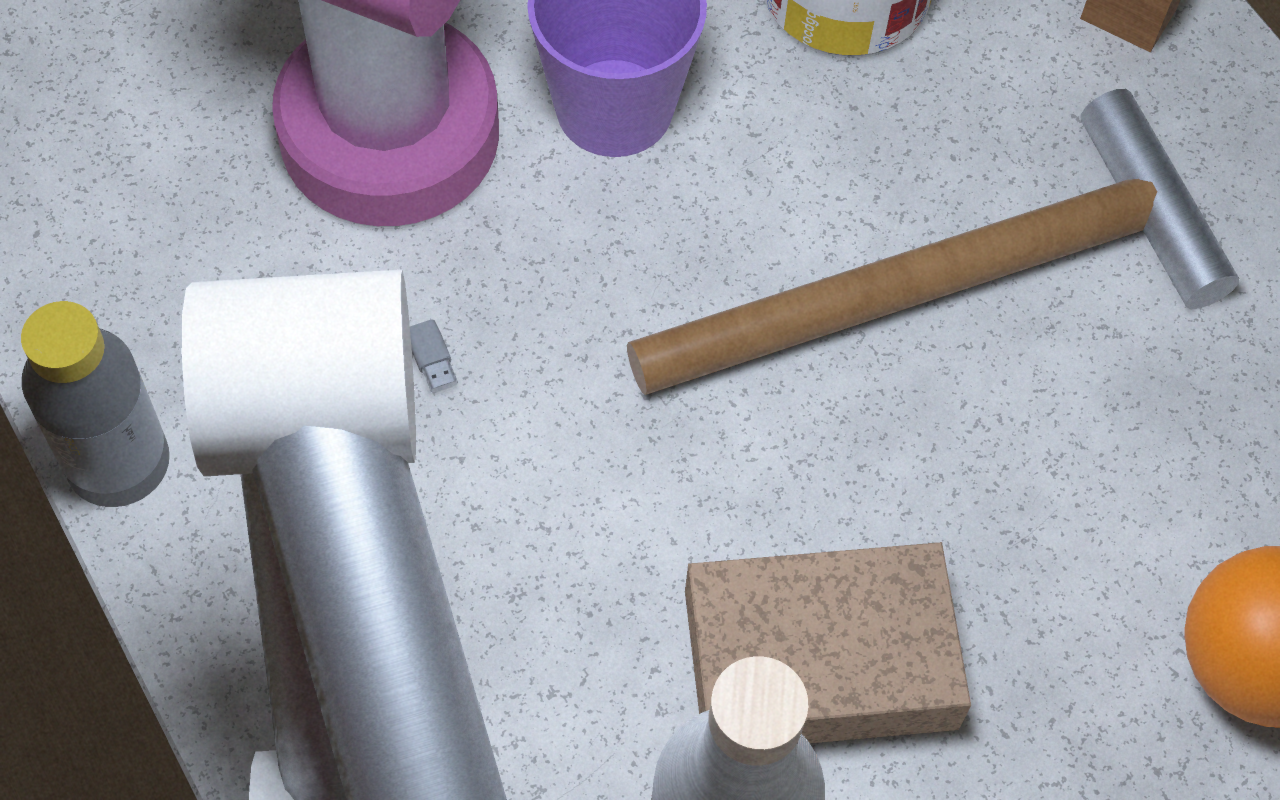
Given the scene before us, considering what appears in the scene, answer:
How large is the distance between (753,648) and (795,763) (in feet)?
0.557

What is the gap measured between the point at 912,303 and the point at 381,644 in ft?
1.290

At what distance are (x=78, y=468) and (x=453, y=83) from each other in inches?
9.91

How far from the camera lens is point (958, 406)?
960 millimetres

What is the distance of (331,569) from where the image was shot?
0.657 m

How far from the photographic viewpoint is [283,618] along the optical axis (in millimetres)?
703

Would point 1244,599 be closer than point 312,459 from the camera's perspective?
No

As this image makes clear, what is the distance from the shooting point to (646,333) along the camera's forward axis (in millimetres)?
973

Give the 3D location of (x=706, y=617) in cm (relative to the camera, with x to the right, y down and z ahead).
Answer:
(2.8, 9.0, 87.5)

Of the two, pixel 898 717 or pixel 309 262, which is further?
pixel 309 262

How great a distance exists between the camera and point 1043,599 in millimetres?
919

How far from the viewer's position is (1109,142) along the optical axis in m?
1.002

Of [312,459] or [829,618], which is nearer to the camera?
[312,459]

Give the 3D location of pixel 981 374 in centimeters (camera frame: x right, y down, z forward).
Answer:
(15.6, -1.2, 96.8)

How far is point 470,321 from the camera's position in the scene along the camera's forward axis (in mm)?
973

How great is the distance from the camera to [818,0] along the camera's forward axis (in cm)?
100.7

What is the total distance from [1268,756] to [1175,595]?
7.9 centimetres
